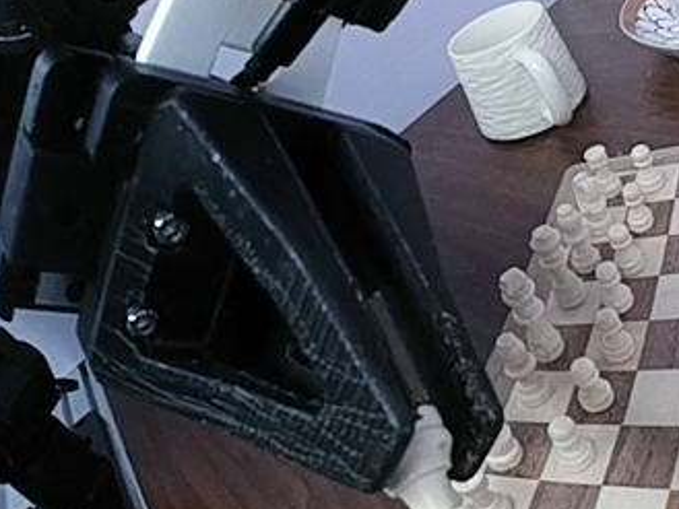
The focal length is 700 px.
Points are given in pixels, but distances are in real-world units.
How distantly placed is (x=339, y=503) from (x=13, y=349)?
240 millimetres

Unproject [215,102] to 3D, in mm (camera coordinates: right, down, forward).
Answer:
(-24, -29, 130)

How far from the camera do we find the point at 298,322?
11.2 centimetres

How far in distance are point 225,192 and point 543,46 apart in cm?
46.9

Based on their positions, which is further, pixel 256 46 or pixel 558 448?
pixel 558 448

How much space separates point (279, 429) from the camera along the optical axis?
11.4cm

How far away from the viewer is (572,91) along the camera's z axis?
543 mm

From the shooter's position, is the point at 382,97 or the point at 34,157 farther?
the point at 382,97

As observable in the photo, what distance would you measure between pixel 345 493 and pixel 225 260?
0.274 metres

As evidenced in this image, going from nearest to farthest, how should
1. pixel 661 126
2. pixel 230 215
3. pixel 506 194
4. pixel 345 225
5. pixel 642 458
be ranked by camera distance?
pixel 230 215, pixel 345 225, pixel 642 458, pixel 661 126, pixel 506 194

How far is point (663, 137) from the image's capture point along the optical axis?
45.9cm

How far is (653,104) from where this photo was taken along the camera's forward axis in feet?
1.637

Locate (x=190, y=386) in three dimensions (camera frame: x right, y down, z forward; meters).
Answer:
(-0.028, 0.025, 0.128)

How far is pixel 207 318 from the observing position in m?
0.144

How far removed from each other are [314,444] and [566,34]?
0.671m

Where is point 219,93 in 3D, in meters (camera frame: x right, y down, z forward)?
(-0.024, -0.033, 0.138)

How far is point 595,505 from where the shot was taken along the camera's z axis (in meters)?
0.261

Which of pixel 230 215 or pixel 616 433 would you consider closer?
pixel 230 215

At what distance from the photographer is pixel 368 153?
14.9cm

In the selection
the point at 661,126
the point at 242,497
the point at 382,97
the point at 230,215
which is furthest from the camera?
the point at 382,97

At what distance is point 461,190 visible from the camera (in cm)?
55.9

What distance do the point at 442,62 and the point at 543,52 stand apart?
0.865 feet
